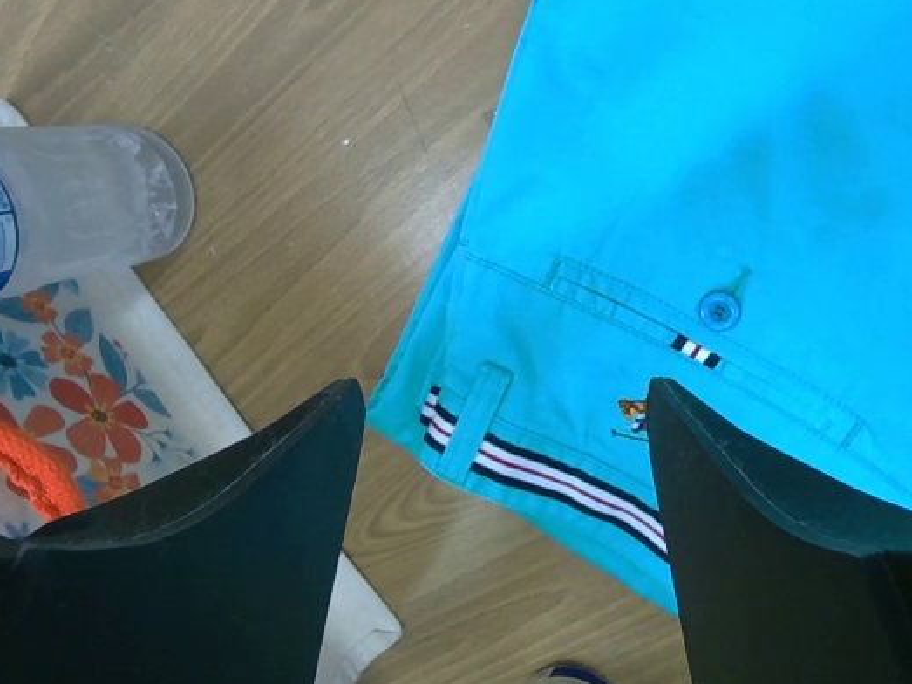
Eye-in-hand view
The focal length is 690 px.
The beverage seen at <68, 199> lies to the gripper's left.
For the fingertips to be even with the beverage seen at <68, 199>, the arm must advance 12.0 centimeters.
